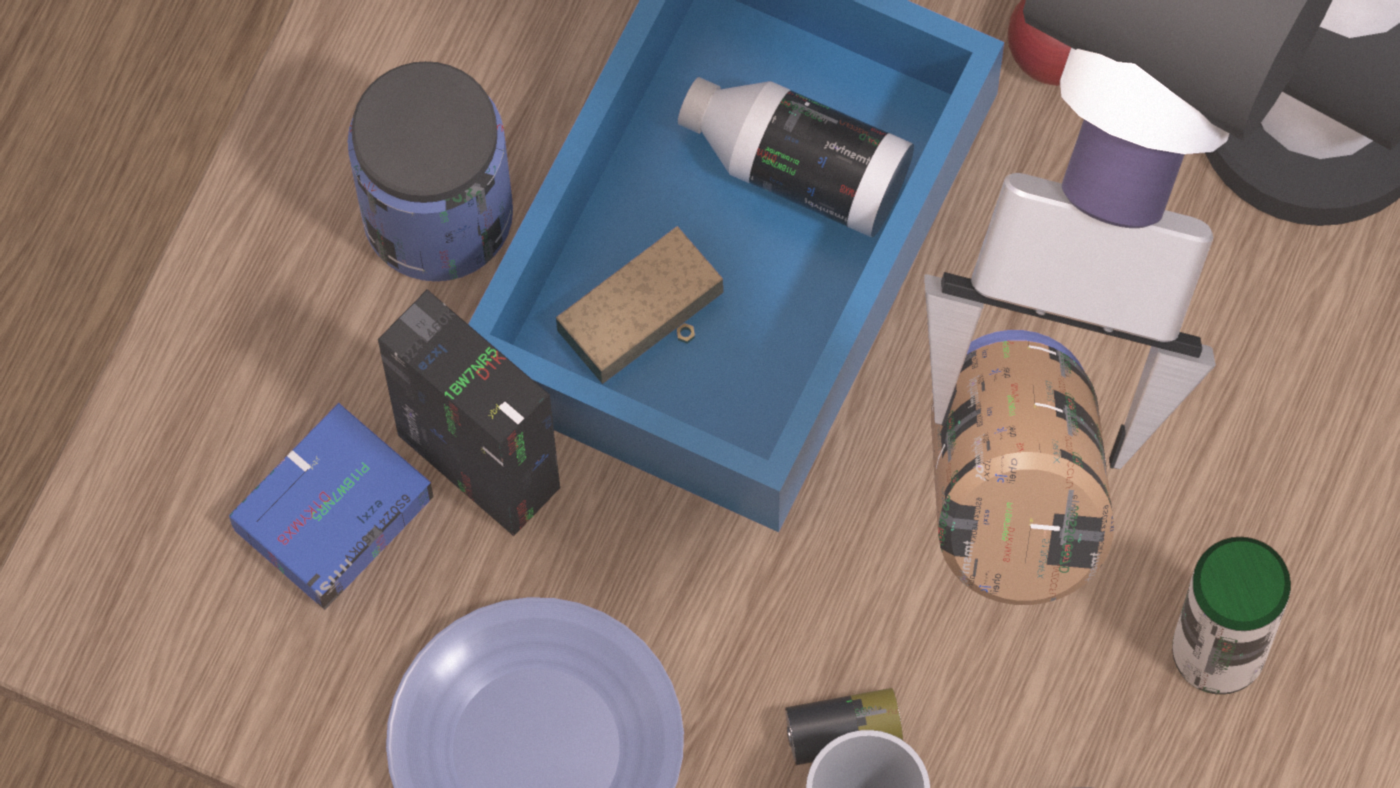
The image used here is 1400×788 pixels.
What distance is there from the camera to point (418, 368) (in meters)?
2.545

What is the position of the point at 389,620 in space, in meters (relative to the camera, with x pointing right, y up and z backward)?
(-0.176, -0.128, -2.668)

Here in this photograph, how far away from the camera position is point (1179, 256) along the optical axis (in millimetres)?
2248

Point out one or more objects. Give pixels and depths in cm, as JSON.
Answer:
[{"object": "battery", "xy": [839, 721], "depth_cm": 261.2}, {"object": "jar", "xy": [431, 171], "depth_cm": 261.6}]

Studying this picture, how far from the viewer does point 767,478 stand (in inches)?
102.98

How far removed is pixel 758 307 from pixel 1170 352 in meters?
0.489

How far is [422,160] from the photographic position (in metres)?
2.618

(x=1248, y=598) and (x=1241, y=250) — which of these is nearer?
(x=1248, y=598)

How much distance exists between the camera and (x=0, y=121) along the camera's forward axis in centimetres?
361.0

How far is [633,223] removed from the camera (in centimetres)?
274.4

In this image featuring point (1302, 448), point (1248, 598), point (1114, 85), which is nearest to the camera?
point (1114, 85)

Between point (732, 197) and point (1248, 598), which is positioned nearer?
point (1248, 598)

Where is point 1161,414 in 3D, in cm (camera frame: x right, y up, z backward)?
(22.4, -1.0, -229.3)

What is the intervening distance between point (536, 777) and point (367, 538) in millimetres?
165

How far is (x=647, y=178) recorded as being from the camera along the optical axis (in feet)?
9.033

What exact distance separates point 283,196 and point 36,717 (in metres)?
0.819

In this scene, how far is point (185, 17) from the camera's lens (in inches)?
143.22

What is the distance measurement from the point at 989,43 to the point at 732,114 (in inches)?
6.01
